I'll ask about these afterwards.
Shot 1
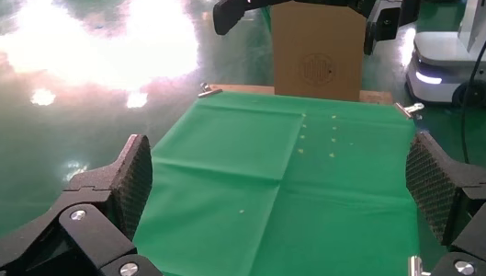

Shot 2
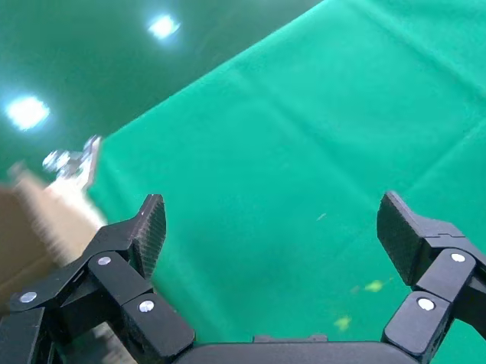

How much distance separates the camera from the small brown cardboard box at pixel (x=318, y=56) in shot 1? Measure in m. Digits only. 1.72
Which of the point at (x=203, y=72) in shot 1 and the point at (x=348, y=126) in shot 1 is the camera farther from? point at (x=203, y=72) in shot 1
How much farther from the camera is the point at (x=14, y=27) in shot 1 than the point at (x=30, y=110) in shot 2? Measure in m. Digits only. 3.12
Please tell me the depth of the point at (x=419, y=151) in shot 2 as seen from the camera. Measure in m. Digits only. 0.48
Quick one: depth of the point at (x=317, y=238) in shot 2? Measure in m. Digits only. 0.43
